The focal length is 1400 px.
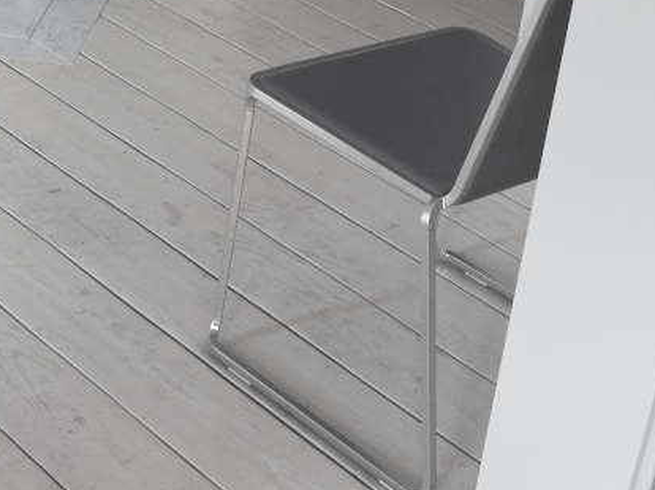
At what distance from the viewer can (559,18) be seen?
1.66 metres

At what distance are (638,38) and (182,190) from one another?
1.43 meters

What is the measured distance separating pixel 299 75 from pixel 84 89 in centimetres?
111

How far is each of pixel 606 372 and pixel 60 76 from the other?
73.2 inches

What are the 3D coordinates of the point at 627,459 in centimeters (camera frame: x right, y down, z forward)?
(34, 24, 157)

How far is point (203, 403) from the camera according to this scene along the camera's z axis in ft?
6.97

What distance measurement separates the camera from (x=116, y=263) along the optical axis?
2455mm

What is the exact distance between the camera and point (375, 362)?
7.43 ft

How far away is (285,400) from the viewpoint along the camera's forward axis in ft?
6.93

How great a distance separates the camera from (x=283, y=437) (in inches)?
81.6

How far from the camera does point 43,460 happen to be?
197cm

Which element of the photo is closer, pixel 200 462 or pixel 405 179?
pixel 405 179

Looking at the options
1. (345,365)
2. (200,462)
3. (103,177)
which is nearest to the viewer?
(200,462)

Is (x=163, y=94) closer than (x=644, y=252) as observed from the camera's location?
No

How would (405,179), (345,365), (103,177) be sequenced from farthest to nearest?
(103,177)
(345,365)
(405,179)

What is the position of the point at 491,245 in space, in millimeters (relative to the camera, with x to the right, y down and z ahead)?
(311, 1, 2654)

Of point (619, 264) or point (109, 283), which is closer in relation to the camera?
point (619, 264)

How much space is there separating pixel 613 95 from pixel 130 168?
1.48m

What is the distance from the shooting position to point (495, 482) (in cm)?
175

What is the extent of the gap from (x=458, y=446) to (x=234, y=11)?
177cm

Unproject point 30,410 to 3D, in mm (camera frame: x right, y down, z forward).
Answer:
(-430, 242, 2069)

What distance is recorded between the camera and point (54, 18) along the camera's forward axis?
11.1ft

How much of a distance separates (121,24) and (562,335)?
2.06m
